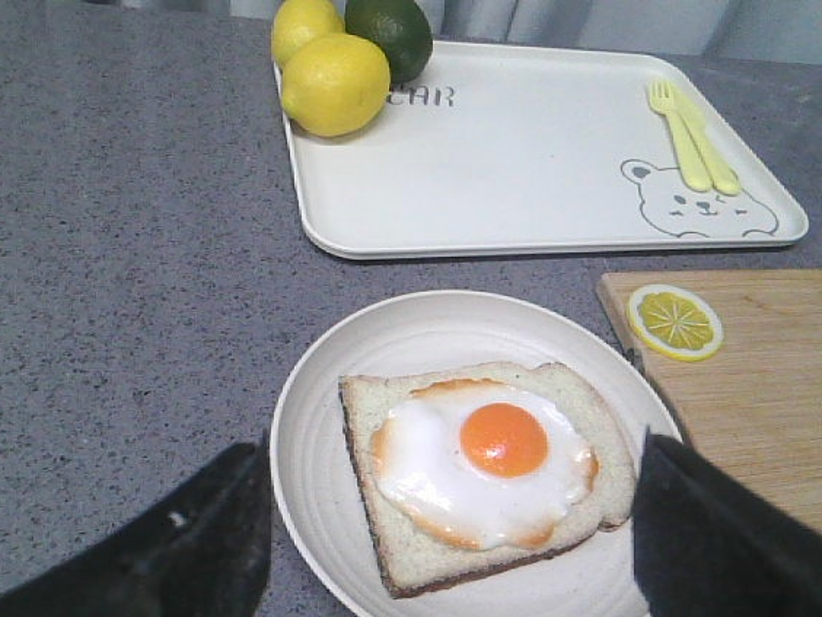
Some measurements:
> If the lime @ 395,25 is dragged toward the lemon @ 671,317, which side of the lime trails, left or right?
Left.
> Which is horizontally closer to the left edge of the image, the fried egg @ 480,458 or the lemon?
The fried egg.
> Towing the fried egg @ 480,458 and the lime away from the lens together, is the fried egg @ 480,458 the trailing one?
Yes.
> Starting a slow upward pan at the bottom of the picture, which would a viewer see before the other: the fried egg @ 480,458 or the lime?
The fried egg.
